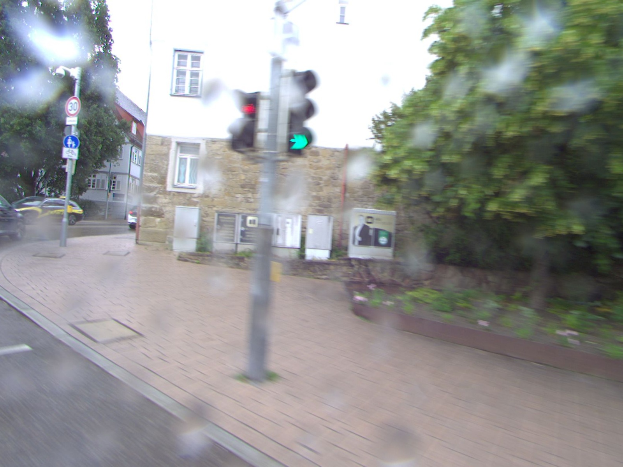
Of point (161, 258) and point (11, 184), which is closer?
point (161, 258)

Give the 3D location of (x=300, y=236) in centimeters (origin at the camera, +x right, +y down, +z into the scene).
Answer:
(-38, 11, 1259)

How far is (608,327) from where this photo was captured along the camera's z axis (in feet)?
19.6

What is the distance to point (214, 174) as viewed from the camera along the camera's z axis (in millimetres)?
13353

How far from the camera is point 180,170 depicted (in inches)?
532

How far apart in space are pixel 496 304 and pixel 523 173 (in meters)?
2.44

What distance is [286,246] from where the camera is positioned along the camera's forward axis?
1252 centimetres

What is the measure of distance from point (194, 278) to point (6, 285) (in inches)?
133

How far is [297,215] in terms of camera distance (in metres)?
12.6

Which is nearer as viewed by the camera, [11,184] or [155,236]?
[155,236]

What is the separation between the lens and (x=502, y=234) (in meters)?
10.9

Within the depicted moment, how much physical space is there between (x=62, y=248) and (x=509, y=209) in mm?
11478

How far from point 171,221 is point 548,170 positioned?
11.4 metres

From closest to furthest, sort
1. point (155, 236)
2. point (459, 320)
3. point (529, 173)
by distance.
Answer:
point (529, 173) < point (459, 320) < point (155, 236)

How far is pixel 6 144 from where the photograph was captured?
26.5m

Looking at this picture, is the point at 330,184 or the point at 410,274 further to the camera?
the point at 330,184

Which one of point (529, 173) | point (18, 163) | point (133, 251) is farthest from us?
point (18, 163)

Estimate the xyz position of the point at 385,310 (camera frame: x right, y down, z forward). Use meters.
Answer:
(1.24, 1.25, 6.41)

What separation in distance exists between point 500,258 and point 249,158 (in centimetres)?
929

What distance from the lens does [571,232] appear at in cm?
541

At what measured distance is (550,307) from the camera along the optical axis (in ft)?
23.8

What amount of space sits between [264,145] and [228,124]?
0.41m

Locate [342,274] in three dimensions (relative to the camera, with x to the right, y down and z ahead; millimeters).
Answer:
(890, 1165, 11102)
